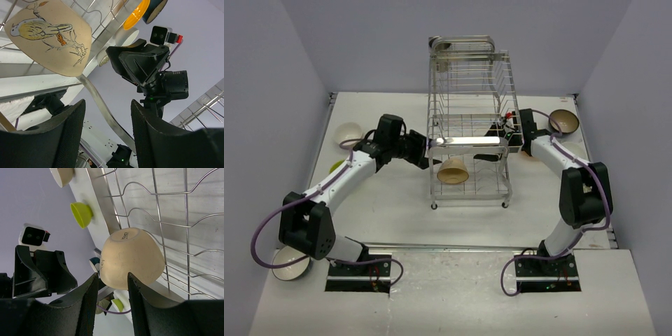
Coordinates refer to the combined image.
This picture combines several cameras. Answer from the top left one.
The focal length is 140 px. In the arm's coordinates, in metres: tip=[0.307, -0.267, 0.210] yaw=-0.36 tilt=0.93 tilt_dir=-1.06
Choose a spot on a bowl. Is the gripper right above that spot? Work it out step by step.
Bowl: pixel (49, 38)
Where the gripper would land: (62, 62)
Offset right in the image ≈ 0.009 m (measured parallel to the ground, though from here the point appears left of the landing spot)
Offset up in the image ≈ 0.016 m
Image right, in the arm's axes = (cos(yaw), sin(yaw)) = (cos(-0.36), sin(-0.36)) = (0.936, -0.352)
Image up, in the arm's axes = (-sin(yaw), cos(yaw)) = (0.352, 0.936)
Move = offset right * image right + offset up * image up = 0.009 * (0.936, -0.352) + 0.016 * (0.352, 0.936) = (0.014, 0.012) m
New position = tip + move = (0.307, -0.267) + (0.014, 0.012) = (0.321, -0.255) m
Distance to move = sqrt(0.014^2 + 0.012^2) = 0.018 m
Lined up (within 0.02 m)? 0.018 < 0.02, so yes
